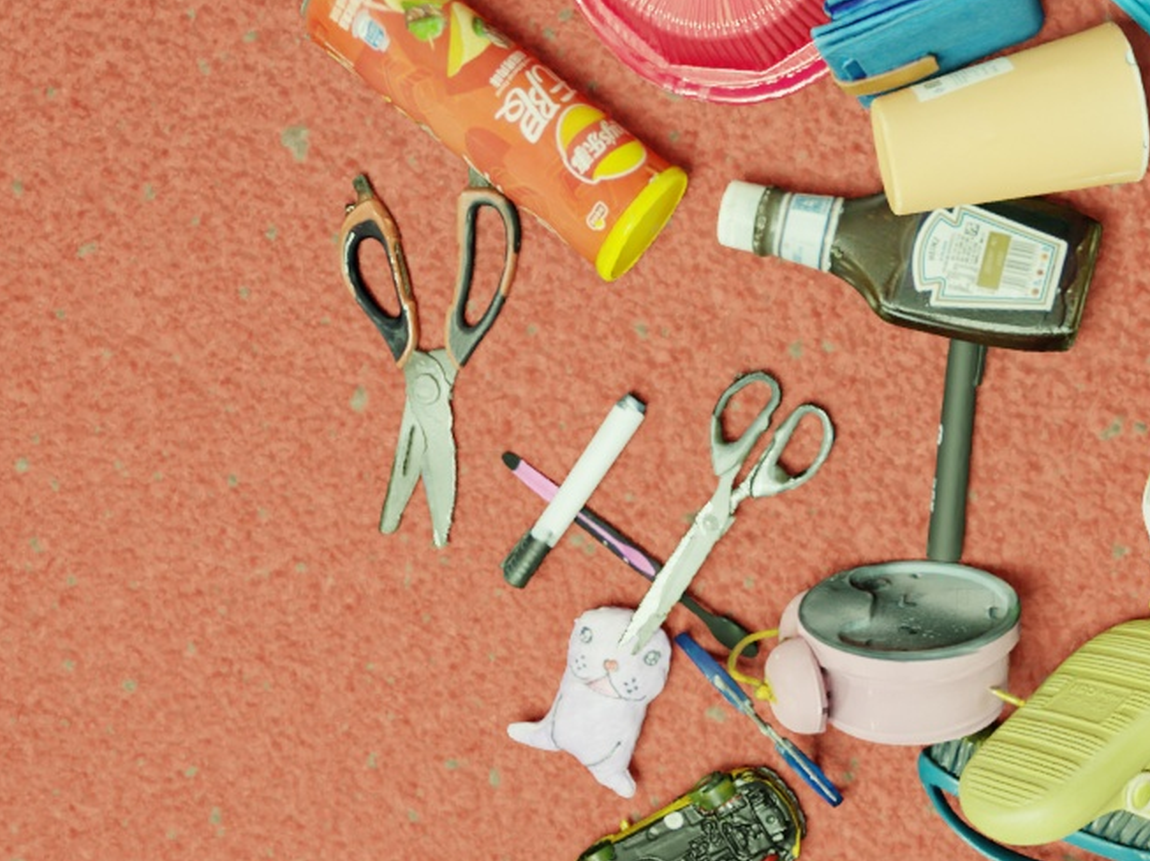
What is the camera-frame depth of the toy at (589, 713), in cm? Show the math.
Opposite edges: (630, 609), (554, 751)
True span across the line of sight ≈ 9.4 cm
Span in pixels = √((630 − 554)² + (751 − 609)²) = 161 px
Focal length ≈ 1620 px
Distance from the camera = focal length × true span / span in pixels = 1620 × 9.4 / 161 = 94.6 cm
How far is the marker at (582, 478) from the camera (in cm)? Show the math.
Opposite edges: (639, 399), (509, 584)
True span across the line of sight ≈ 12.9 cm
Span in pixels = √((639 − 509)² + (584 − 399)²) = 226 px
Distance from the camera = focal length × true span / span in pixels = 1620 × 12.9 / 226 = 92.5 cm
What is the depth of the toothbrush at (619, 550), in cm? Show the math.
Opposite edges: (503, 453), (739, 641)
True span across the line of sight ≈ 17.4 cm
Span in pixels = √((739 − 503)² + (641 − 453)²) = 302 px
Distance from the camera = focal length × true span / span in pixels = 1620 × 17.4 / 302 = 93.3 cm
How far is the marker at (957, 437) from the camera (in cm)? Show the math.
Opposite edges: (968, 341), (943, 562)
True span across the line of sight ≈ 12.1 cm
Span in pixels = √((968 − 943)² + (562 − 341)²) = 222 px
Distance from the camera = focal length × true span / span in pixels = 1620 × 12.1 / 222 = 88.3 cm
